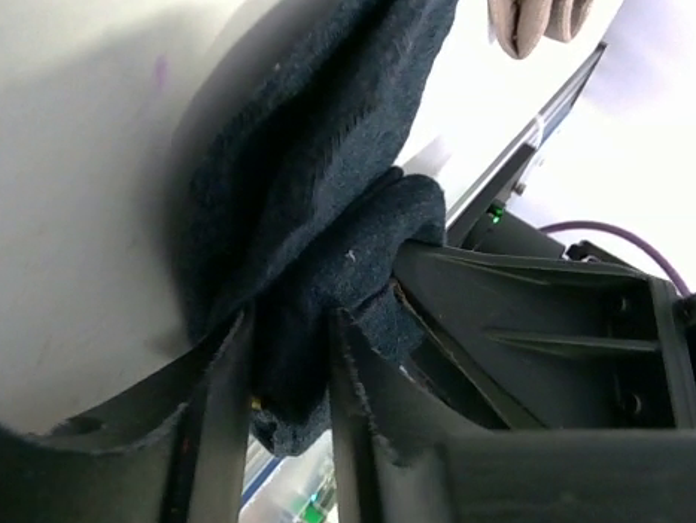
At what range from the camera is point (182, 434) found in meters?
0.076

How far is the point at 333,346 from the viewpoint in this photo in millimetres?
121

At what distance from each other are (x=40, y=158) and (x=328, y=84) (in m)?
0.056

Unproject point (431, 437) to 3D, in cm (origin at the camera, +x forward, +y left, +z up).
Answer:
(7.2, -1.0, -2.1)

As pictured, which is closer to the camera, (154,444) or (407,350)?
(154,444)

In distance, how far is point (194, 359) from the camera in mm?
103

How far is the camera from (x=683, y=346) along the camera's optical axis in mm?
170

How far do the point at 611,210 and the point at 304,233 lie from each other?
641mm

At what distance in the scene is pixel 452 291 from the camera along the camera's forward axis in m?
0.169

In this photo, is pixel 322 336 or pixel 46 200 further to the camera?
pixel 322 336

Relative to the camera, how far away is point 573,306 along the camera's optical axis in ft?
0.594

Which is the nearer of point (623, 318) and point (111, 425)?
point (111, 425)

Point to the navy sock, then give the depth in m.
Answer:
[300,185], 0.106 m

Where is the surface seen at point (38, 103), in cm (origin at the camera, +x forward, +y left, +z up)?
(6.2, 3.4, 1.8)

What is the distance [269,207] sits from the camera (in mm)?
111

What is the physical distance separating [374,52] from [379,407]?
6.2 centimetres

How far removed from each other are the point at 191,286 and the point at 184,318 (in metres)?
0.011

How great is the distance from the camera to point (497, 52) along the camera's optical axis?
0.229 meters
